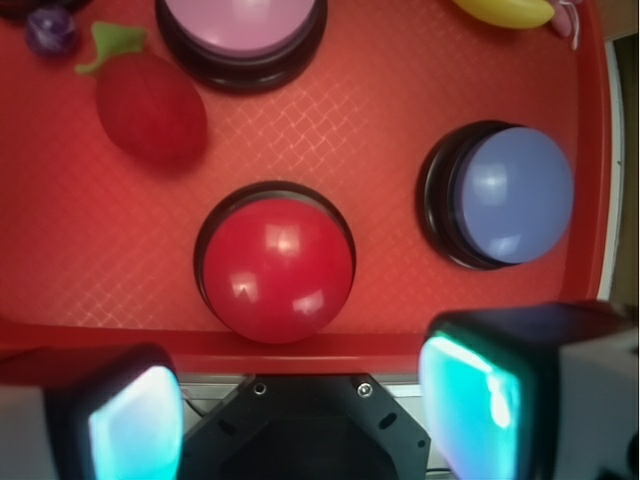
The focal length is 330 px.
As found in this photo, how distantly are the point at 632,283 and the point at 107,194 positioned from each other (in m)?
0.36

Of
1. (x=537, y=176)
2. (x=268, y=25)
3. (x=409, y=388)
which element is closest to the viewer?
(x=268, y=25)

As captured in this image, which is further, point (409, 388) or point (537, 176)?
point (409, 388)

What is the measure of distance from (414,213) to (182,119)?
13.4 cm

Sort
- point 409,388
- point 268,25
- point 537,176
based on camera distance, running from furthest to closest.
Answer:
point 409,388, point 537,176, point 268,25

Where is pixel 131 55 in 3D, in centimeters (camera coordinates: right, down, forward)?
(-7.4, -8.1, 13.4)

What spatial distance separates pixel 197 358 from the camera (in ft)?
0.57

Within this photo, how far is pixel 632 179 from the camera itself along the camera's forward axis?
0.737ft

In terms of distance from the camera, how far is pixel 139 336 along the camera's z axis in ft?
0.58

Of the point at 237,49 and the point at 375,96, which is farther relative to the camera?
the point at 375,96

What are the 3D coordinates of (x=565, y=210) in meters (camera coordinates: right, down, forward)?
(0.142, -0.019, 0.170)

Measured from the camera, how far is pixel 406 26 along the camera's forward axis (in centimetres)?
18.1

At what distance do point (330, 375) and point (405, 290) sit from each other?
6.7cm

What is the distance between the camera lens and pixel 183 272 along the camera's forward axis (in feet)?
0.59

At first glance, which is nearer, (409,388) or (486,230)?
(486,230)

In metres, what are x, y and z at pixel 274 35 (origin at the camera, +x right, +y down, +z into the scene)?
(-0.013, -0.093, 0.142)

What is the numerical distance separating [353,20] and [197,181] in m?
0.12

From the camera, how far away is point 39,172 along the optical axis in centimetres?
16.5

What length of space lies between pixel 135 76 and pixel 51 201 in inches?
3.50

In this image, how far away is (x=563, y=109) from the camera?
203 millimetres

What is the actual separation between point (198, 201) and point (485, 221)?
15.1 centimetres

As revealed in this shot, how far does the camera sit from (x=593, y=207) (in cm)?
20.0

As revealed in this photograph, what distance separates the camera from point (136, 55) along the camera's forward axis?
0.442 feet
